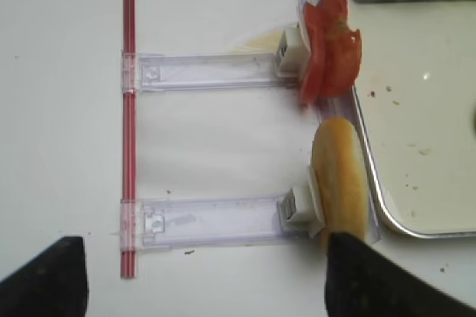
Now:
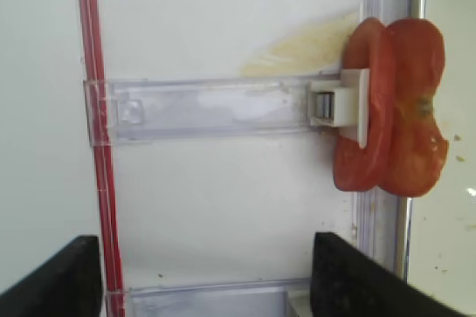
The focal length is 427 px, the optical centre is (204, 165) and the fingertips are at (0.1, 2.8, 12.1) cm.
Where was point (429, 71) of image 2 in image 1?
[338, 4]
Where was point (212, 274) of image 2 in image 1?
[213, 189]
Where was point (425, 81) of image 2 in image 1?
[338, 11]
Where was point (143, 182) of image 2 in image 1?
[158, 119]
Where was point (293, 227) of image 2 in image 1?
[275, 153]
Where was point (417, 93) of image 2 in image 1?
[335, 21]
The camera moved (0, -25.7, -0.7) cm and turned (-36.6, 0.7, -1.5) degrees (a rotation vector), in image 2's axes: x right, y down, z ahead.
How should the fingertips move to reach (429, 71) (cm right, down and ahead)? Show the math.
Match in image 1: (338, 4)
Lens distortion: small
Without the rotation = (338, 4) rotated by (36.6, -0.7, 1.5) degrees = (439, -487)
Parallax in y = -487 − 71 = -558 px
Pixels from centre = -487 − 165 = -652 px
Depth = (focal length × move down − pixels from centre × move ahead) / parallax = (427 × (-25.7) − (-652) × (-0.7)) / (-558) = (-10973.9 − 456.4) / (-558) = -11430.3 / (-558) = 20.5 cm
Right of the camera ≈ 10.6 cm
Down from the camera ≈ -4.5 cm
From the fingertips = (right, down, depth) − fingertips = (10.6, -4.5, 20.5) − (0.1, 2.8, 12.1) = (10.5, -7.3, 8.4) cm
Between the fingers? no
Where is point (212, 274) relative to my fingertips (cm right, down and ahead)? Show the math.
Match in image 1: (213, 189)
Lens distortion: small
Without the rotation = (213, 189) rotated by (36.6, -0.7, 1.5) degrees = (212, -116)
Parallax in y = -116 − 274 = -390 px
Pixels from centre = -116 − 165 = -281 px
Depth = (focal length × move down − pixels from centre × move ahead) / parallax = (427 × (-25.7) − (-281) × (-0.7)) / (-390) = (-10973.9 − 196.7) / (-390) = -11170.6 / (-390) = 28.6 cm
Right of the camera = (x − centre x) × depth / focal length = (212 − 204) × 28.6 / 427 = 0.5 cm
Down from the camera = (y − centre y) × depth / focal length = (274 − 165) × 28.6 / 427 = 7.3 cm
From the fingertips = (right, down, depth) − fingertips = (0.5, 7.3, 28.6) − (0.1, 2.8, 12.1) = (0.4, 4.5, 16.5) cm
Between the fingers? no
